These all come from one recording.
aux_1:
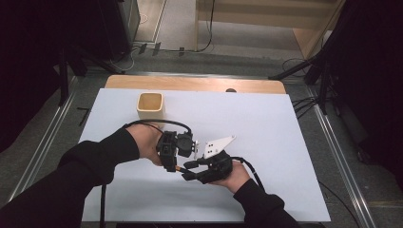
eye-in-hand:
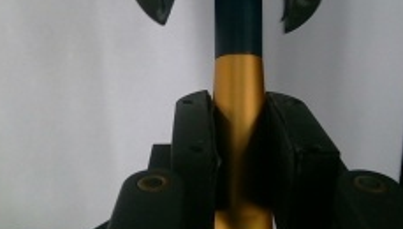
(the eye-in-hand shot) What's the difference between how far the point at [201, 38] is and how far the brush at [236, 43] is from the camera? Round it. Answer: 10 centimeters behind.
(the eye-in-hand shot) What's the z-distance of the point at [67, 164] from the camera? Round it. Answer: Around 20 centimeters.
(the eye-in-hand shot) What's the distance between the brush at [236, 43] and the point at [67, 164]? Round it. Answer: approx 15 centimeters
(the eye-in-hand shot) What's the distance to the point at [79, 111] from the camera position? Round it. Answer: About 20 centimeters.
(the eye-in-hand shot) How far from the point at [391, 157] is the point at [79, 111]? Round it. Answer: My estimate is 18 centimeters.
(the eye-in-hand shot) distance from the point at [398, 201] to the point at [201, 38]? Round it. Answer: Estimated: 14 centimeters.
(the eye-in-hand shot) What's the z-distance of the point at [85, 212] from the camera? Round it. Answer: About 21 centimeters from the camera.
